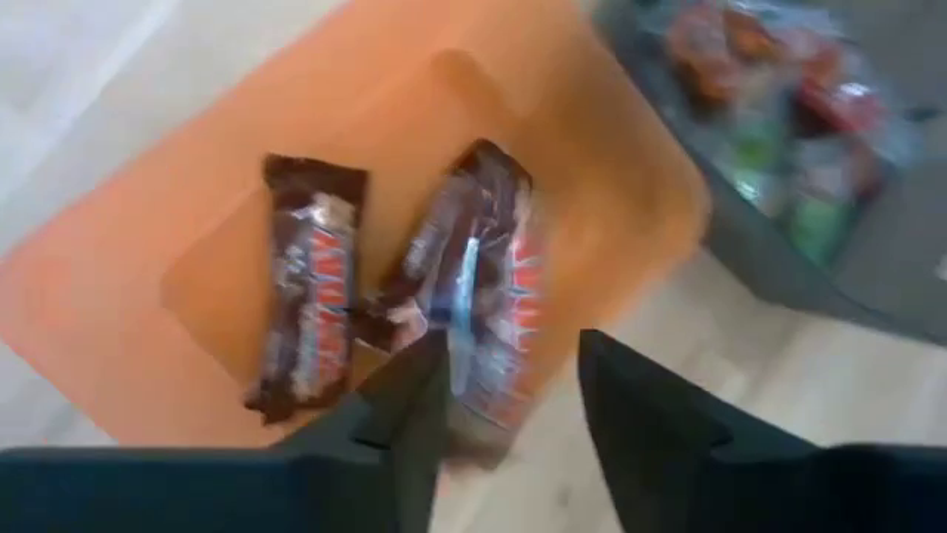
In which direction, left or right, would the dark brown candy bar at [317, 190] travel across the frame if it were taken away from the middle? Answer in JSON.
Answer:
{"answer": "left"}
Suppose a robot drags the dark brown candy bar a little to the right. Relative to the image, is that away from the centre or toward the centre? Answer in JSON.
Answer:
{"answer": "toward the centre"}
